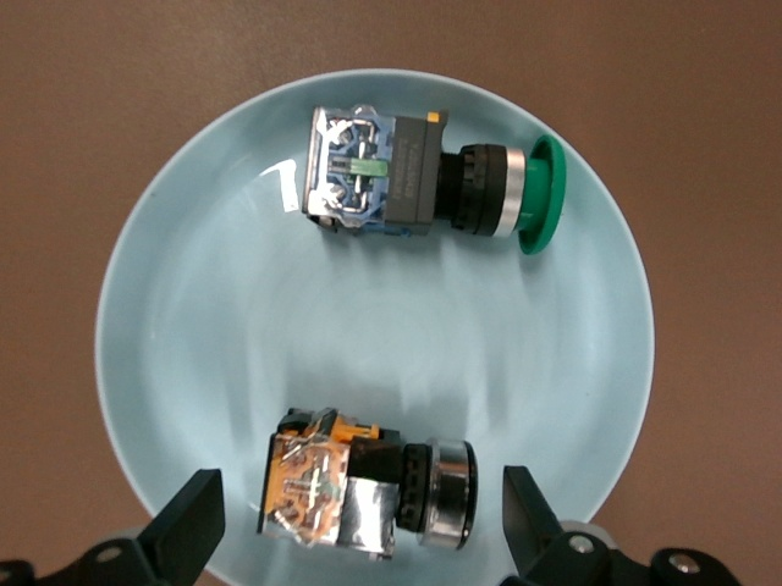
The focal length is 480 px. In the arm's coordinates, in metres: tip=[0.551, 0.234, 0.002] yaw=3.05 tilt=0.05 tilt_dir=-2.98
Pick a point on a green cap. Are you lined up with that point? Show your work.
Green cap: pixel (541, 195)
Going straight down, the gripper lands at: (365, 476)
Offset right in the image ≈ 0.055 m
Offset up in the image ≈ 0.093 m
Image right, in the arm's axes = (cos(yaw), sin(yaw)) = (cos(3.05), sin(3.05)) = (-0.996, 0.091)
Image up, in the arm's axes = (-sin(yaw), cos(yaw)) = (-0.091, -0.996)
Move = offset right × image right + offset up × image up = 0.055 × (-0.996, 0.091) + 0.093 × (-0.091, -0.996) = (-0.063, -0.088) m
New position = tip + move = (0.551, 0.234) + (-0.063, -0.088) = (0.488, 0.146) m
Distance to move = √((-0.063)² + (-0.088)²) = 0.108 m
Lined up (within 0.02 m)? 0.108 ≥ 0.02, so no
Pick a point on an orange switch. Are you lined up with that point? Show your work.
Orange switch: pixel (354, 482)
Going straight down, the gripper lands at: (365, 476)
Offset right in the image ≈ -0.003 m
Offset up in the image ≈ 0.008 m
Image right, in the arm's axes = (cos(yaw), sin(yaw)) = (cos(3.05), sin(3.05)) = (-0.996, 0.091)
Image up, in the arm's axes = (-sin(yaw), cos(yaw)) = (-0.091, -0.996)
Move = offset right × image right + offset up × image up = -0.003 × (-0.996, 0.091) + 0.008 × (-0.091, -0.996) = (0.002, -0.008) m
New position = tip + move = (0.551, 0.234) + (0.002, -0.008) = (0.553, 0.226) m
Distance to move = √(0.002² + (-0.008)²) = 0.008 m
Lined up (within 0.02 m)? 0.008 < 0.02, so yes
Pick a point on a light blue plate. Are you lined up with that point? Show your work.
Light blue plate: pixel (367, 330)
Going straight down, the gripper lands at: (365, 476)
Offset right in the image ≈ 0.001 m
Offset up in the image ≈ 0.050 m
Image right, in the arm's axes = (cos(yaw), sin(yaw)) = (cos(3.05), sin(3.05)) = (-0.996, 0.091)
Image up, in the arm's axes = (-sin(yaw), cos(yaw)) = (-0.091, -0.996)
Move = offset right × image right + offset up × image up = 0.001 × (-0.996, 0.091) + 0.050 × (-0.091, -0.996) = (-0.006, -0.050) m
New position = tip + move = (0.551, 0.234) + (-0.006, -0.050) = (0.545, 0.184) m
Distance to move = √((-0.006)² + (-0.050)²) = 0.050 m
Lined up (within 0.02 m)? 0.050 ≥ 0.02, so no
